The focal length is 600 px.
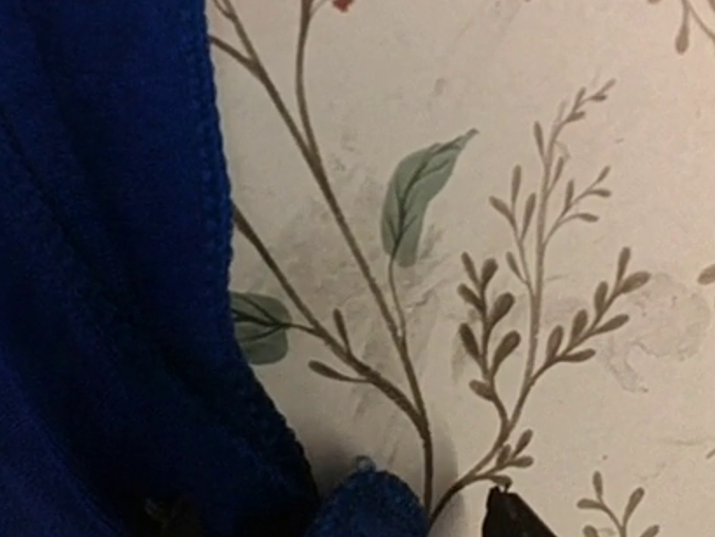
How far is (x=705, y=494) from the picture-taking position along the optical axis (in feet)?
0.35

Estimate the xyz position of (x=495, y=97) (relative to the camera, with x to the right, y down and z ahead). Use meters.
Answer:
(0.025, -0.030, 0.100)

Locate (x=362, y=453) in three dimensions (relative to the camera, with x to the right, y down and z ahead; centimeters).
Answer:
(0.1, 3.7, 11.4)

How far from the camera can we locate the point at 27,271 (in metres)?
0.11

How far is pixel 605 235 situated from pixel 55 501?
0.13 meters

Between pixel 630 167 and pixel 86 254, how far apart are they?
0.10 meters

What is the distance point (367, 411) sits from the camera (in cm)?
11.3

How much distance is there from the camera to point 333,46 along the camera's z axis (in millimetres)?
103

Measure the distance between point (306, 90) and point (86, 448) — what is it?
0.09 meters

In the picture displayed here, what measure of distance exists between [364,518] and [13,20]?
124mm

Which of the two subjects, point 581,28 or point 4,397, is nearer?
point 581,28

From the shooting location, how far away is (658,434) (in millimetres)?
106

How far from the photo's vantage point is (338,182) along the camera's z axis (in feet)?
0.35

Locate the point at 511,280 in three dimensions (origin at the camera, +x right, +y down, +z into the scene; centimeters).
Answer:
(2.8, 0.2, 10.5)

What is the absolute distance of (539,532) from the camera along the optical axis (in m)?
0.08

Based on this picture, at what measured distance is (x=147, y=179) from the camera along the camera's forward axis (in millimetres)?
107

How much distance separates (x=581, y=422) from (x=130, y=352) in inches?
3.50

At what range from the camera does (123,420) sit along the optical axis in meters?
0.11
